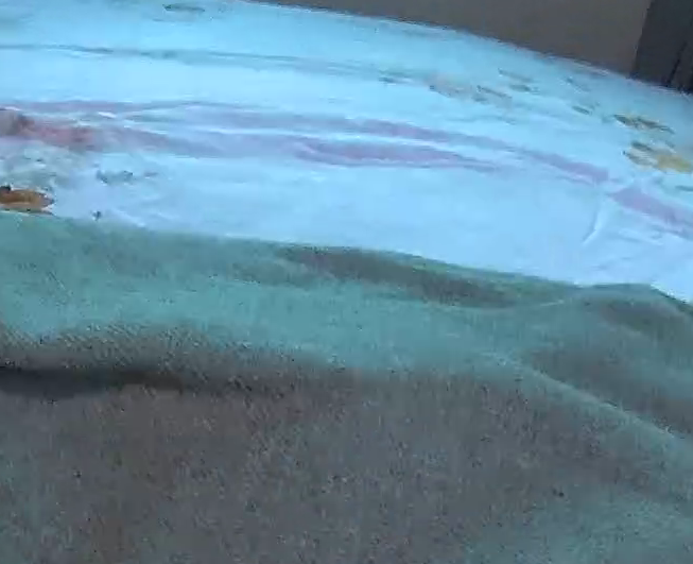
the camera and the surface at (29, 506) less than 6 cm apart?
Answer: no
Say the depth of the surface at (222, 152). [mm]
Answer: 417 mm
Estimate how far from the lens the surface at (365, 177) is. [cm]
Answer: 42.0 cm
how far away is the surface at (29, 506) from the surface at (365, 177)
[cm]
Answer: 30.7 cm
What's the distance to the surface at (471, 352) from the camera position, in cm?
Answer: 20.6 cm
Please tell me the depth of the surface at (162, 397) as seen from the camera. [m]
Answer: 0.169 m
